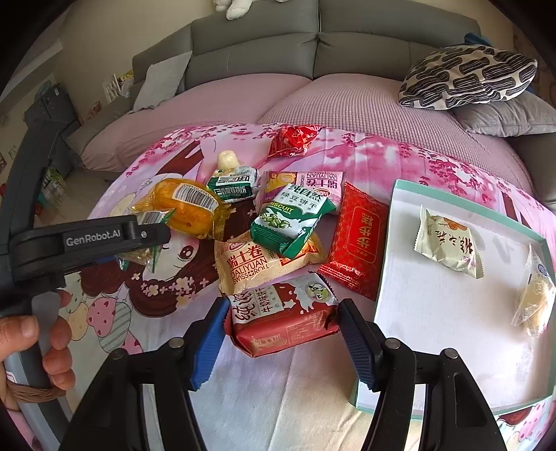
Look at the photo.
How far back from the lens is point (157, 83)?
(A) 541 millimeters (B) 807 millimeters
(B) 807 millimeters
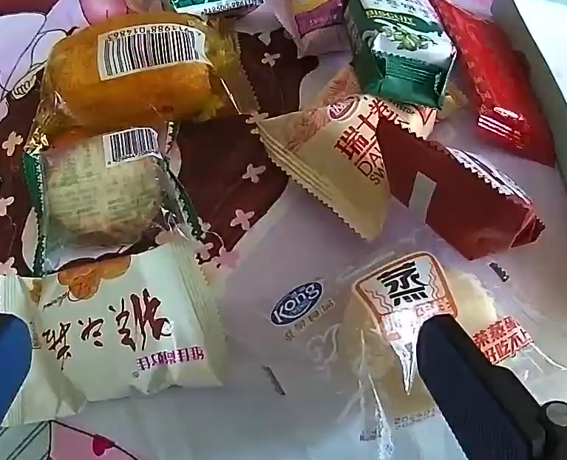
How far back from the lens is point (250, 196)?
(A) 199 millimeters (B) 388 millimeters (C) 756 millimeters
(A) 199 millimeters
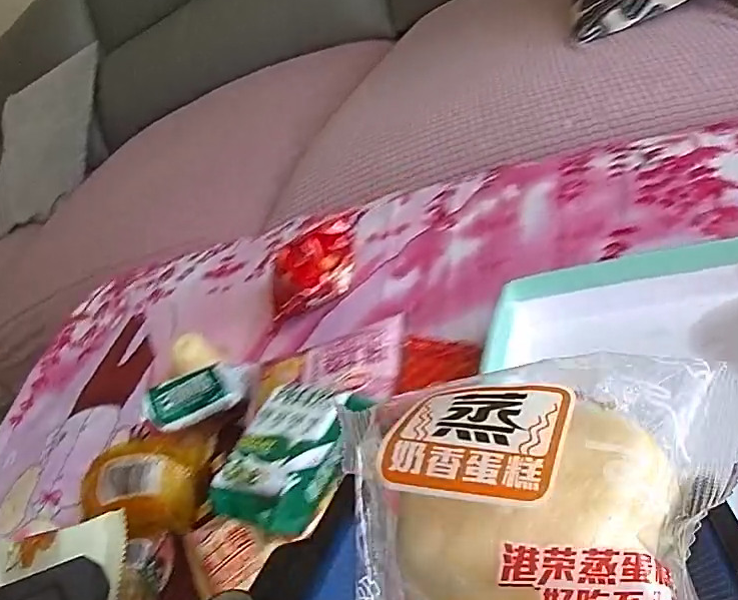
How far back from the lens is point (620, 369)?
(A) 106 millimeters (B) 74 millimeters
(A) 106 millimeters
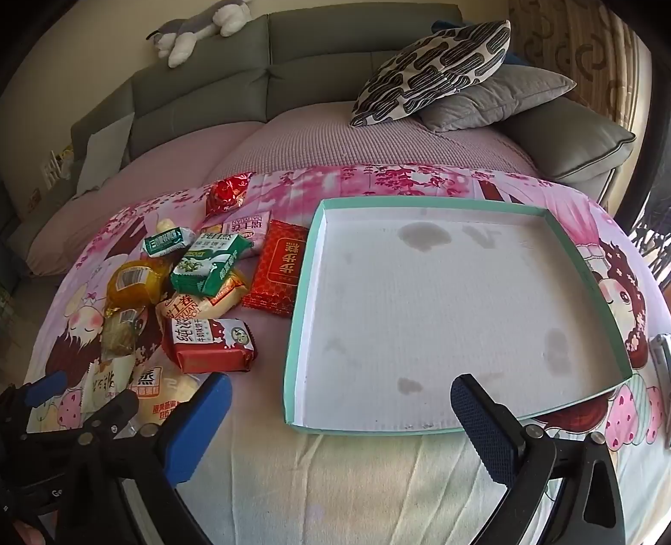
How far back from the lens is point (139, 366)?
(A) 204 millimeters (B) 110 millimeters
(A) 204 millimeters
